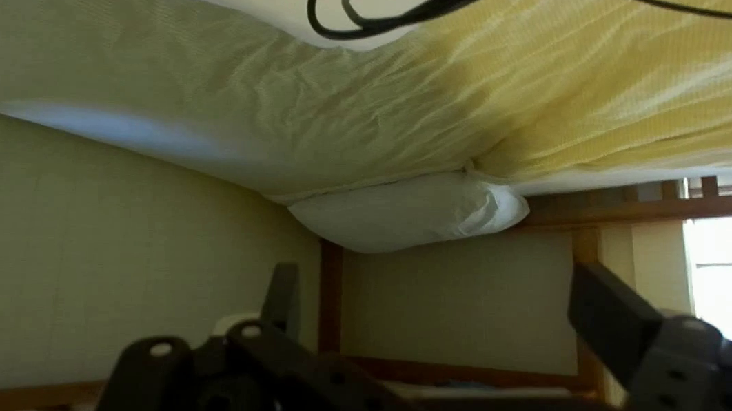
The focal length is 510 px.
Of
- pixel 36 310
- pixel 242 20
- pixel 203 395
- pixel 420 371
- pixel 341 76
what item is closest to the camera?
pixel 203 395

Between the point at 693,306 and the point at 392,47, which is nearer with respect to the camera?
the point at 392,47

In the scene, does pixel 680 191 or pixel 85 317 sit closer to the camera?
pixel 85 317

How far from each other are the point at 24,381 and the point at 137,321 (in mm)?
277

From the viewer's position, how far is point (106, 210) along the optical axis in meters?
1.251

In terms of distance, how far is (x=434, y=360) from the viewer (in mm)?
1667

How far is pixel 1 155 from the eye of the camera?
1.089m

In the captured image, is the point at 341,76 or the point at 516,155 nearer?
the point at 341,76

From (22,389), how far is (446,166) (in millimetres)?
1100

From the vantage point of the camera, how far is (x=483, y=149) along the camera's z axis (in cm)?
118.3

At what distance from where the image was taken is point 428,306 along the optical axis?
171.0cm

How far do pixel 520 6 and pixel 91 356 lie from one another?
1190 mm

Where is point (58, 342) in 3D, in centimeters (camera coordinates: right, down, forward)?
(-71.5, 31.9, 113.9)

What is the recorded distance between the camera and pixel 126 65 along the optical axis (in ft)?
2.789

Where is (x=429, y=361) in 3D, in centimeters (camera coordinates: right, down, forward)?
(20.8, 51.7, 167.7)

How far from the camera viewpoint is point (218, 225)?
1509 millimetres

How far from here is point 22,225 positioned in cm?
110.7

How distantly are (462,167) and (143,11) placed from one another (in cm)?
84.6

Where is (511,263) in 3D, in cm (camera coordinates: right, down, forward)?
(45.5, 18.3, 161.1)

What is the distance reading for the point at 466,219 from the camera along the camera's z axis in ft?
4.498

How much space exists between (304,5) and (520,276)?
4.462 feet

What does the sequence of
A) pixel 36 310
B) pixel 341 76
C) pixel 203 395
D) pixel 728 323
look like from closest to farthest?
pixel 203 395
pixel 341 76
pixel 36 310
pixel 728 323

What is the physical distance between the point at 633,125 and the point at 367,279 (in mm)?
1089
